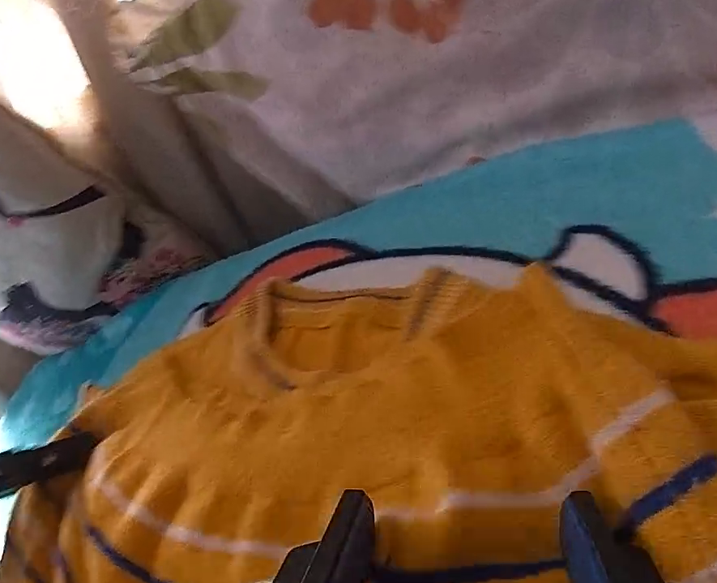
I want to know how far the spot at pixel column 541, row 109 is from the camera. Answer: approximately 0.241 meters
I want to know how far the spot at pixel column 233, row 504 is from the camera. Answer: approximately 0.158 meters
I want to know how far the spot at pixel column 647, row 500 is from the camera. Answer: approximately 0.084 meters
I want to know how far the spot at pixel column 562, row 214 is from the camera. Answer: approximately 0.220 meters
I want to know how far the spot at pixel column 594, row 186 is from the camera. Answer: approximately 0.219 meters
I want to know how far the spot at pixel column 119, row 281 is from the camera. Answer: approximately 0.427 meters
